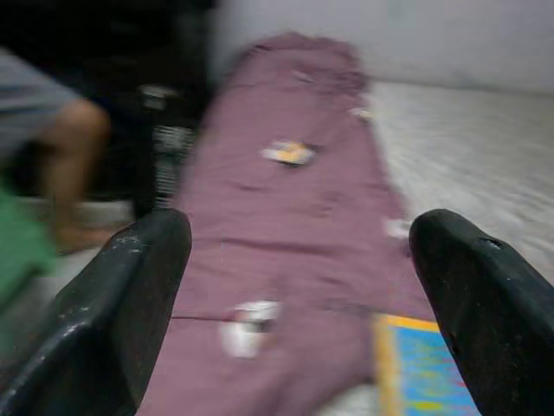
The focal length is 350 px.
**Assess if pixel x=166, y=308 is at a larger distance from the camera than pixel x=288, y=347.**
no

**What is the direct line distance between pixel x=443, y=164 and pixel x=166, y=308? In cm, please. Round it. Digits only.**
88

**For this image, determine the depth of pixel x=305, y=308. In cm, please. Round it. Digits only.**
42

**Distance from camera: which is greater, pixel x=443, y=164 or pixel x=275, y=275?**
pixel x=443, y=164

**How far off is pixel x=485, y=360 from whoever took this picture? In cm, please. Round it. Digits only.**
7

